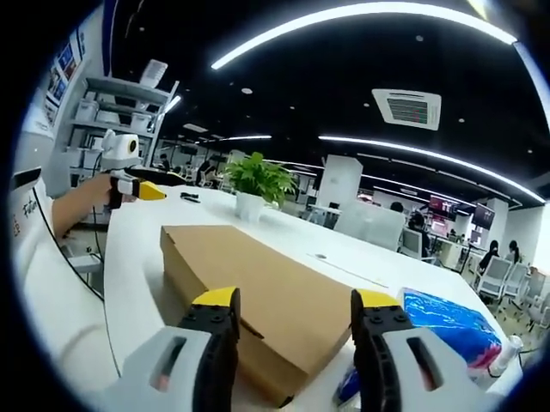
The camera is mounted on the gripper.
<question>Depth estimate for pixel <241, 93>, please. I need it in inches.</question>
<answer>120 inches.</answer>
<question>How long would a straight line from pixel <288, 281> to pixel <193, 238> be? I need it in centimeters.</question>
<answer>16 centimeters.</answer>
